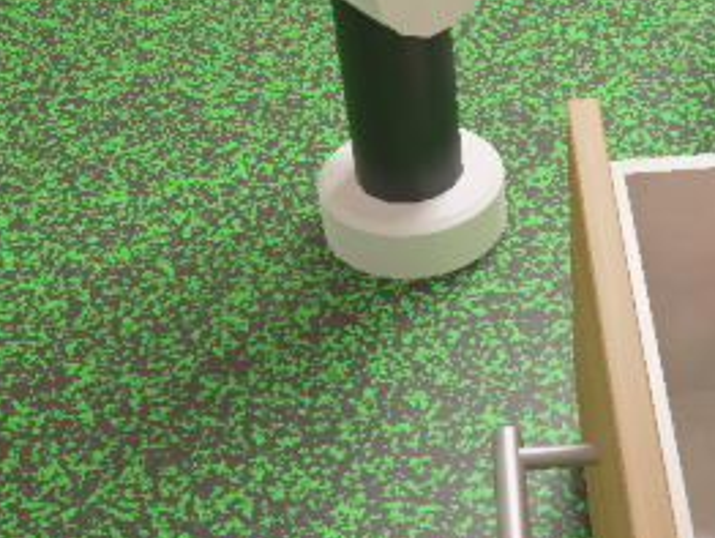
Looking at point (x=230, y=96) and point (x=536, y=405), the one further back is point (x=230, y=96).
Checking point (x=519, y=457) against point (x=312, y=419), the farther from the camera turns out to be point (x=312, y=419).
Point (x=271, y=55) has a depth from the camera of 87.7 cm.
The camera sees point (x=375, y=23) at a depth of 63.0 cm.
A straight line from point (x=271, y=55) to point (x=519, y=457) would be 45.2 cm long.
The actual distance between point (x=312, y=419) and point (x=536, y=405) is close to 9.9 cm.
